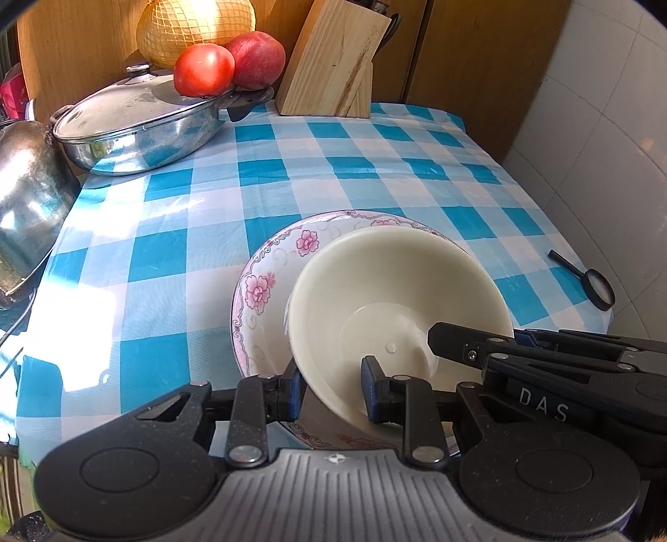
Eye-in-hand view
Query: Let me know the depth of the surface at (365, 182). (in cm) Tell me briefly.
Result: 34.9 centimetres.
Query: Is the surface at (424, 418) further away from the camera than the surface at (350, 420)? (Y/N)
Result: N
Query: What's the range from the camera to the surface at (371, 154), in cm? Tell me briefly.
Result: 39.6 centimetres or so.
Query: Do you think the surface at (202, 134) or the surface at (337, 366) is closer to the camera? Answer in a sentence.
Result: The surface at (337, 366) is closer.
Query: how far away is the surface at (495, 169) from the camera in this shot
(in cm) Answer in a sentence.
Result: I'd say 45.4 centimetres.
